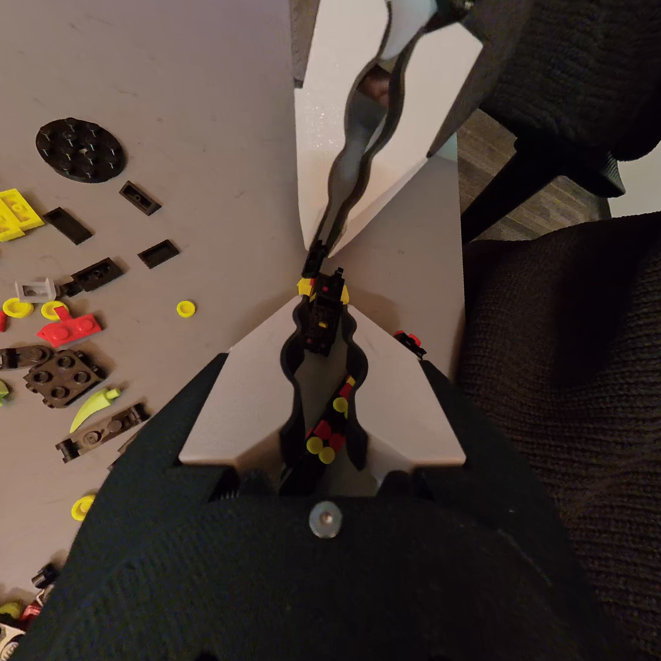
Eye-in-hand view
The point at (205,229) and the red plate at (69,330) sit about 0.076 metres from each other.
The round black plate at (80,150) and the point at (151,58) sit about 0.077 metres from each other.
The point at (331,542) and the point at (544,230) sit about 2.282 metres from each other.
